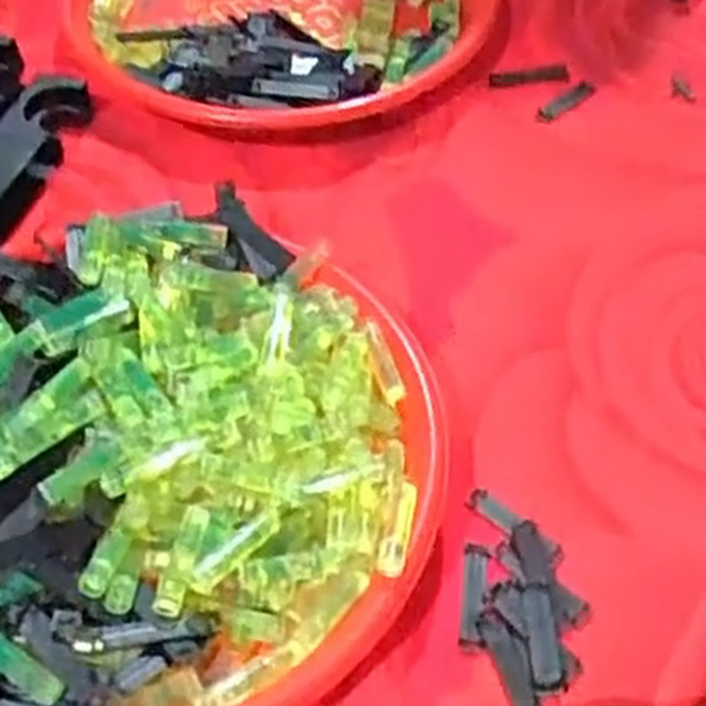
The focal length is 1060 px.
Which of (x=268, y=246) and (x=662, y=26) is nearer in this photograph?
(x=268, y=246)

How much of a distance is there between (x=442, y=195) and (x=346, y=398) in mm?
158

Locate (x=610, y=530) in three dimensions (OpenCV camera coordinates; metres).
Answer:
(0.105, 0.072, 0.435)

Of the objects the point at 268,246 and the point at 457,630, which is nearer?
the point at 457,630

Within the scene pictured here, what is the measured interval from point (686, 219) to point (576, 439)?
152 millimetres

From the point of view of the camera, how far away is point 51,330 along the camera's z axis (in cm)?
44.7

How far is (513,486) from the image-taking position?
0.45 m

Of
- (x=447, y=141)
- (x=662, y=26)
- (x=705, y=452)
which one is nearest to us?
(x=705, y=452)

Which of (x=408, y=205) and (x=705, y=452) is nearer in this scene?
(x=705, y=452)

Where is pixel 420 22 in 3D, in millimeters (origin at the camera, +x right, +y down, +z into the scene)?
(41, -198, 631)

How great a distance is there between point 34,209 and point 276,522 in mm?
253

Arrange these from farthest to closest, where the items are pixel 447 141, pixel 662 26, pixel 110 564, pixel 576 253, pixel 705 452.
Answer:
pixel 662 26 → pixel 447 141 → pixel 576 253 → pixel 705 452 → pixel 110 564

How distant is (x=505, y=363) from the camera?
18.77 inches

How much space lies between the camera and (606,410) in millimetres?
467

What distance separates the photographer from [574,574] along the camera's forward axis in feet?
1.39

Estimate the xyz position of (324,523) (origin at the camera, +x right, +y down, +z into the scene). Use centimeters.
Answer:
(-1.1, 6.5, 41.0)

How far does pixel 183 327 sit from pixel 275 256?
0.06m

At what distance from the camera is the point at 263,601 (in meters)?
0.40

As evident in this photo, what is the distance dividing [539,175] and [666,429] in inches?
6.40

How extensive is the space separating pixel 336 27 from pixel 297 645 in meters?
0.38

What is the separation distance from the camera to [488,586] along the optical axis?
0.42 meters

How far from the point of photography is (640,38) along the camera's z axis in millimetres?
621

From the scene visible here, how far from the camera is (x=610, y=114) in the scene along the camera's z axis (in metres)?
0.59
